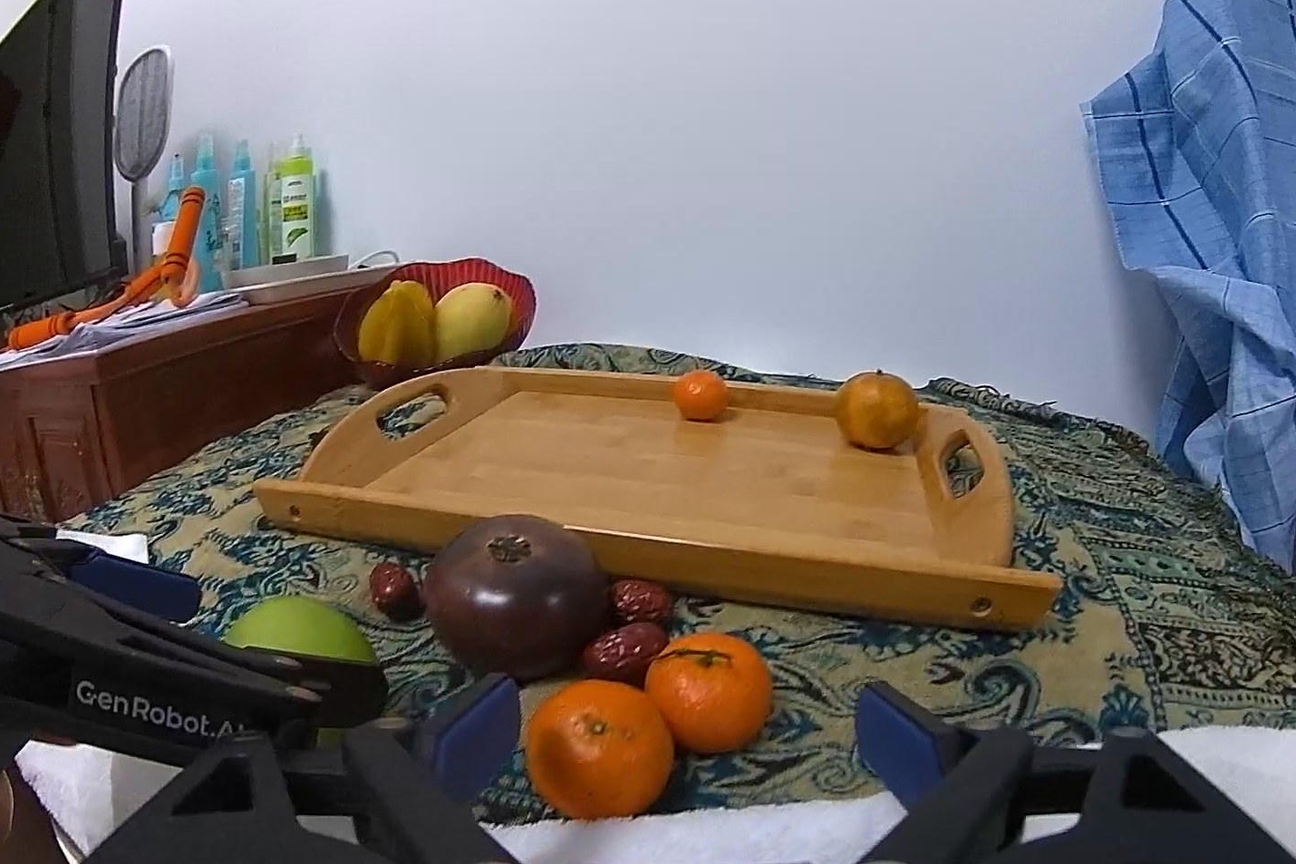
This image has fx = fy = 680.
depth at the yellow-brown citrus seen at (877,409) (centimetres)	39.1
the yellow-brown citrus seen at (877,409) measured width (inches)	2.1
